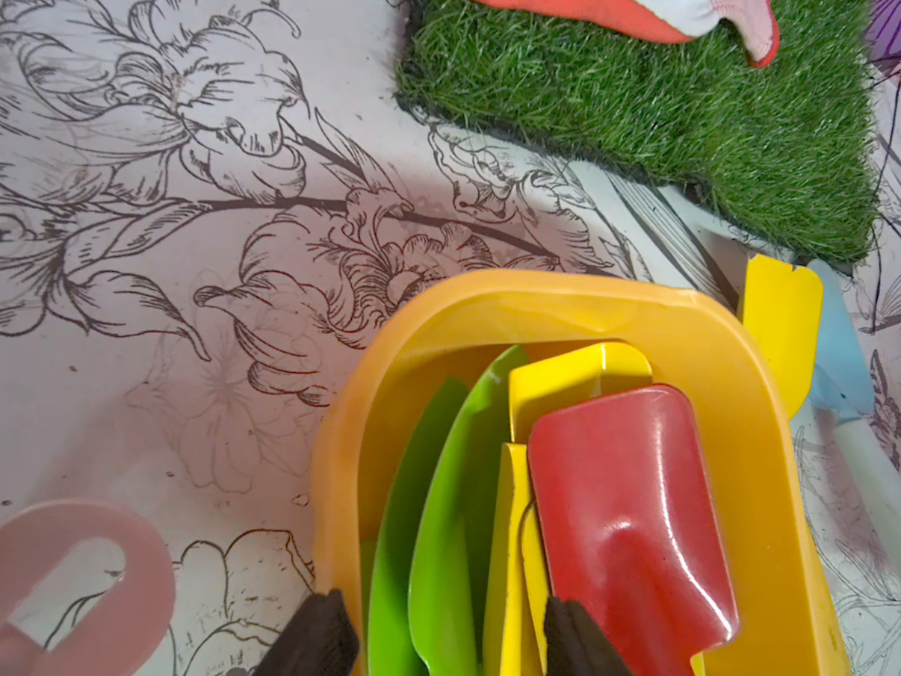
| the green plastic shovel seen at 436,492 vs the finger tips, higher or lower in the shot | higher |
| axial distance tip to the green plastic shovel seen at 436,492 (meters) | 0.03 |
